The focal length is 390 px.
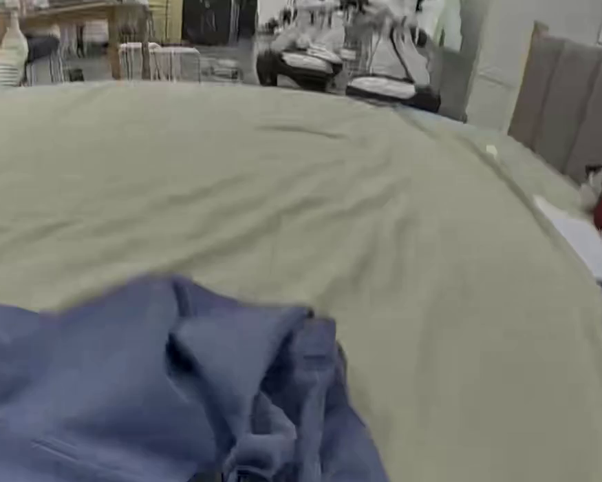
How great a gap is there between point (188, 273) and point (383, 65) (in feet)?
12.214

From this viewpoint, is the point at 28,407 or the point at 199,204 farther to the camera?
the point at 199,204

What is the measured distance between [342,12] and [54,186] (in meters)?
3.572

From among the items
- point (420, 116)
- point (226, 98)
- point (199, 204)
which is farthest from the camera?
point (420, 116)

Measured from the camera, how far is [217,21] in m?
6.509

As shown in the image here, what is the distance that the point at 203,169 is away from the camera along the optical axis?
466 mm

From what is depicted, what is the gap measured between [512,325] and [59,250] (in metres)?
0.388

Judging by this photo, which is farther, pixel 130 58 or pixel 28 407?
pixel 130 58

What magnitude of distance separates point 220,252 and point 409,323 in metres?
0.160

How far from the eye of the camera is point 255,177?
18.16 inches

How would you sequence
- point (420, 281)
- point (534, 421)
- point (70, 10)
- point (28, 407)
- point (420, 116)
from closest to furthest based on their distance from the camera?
point (28, 407) < point (534, 421) < point (420, 281) < point (420, 116) < point (70, 10)

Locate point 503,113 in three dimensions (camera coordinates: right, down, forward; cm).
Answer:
(164.8, -106.4, 287.6)

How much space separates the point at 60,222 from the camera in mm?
323

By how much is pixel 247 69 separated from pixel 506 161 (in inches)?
166.62

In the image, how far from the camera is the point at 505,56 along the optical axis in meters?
2.644

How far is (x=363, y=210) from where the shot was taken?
43.0 cm

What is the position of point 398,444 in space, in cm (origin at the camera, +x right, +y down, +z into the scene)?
(5.7, 10.8, 19.2)

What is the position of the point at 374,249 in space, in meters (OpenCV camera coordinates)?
(0.069, 0.007, 0.363)

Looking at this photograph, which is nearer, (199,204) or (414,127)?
(199,204)

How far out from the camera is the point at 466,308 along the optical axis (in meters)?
0.311

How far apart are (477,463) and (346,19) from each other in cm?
387.5

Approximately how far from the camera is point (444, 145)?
30.40 inches

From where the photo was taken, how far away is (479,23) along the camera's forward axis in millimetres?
2686
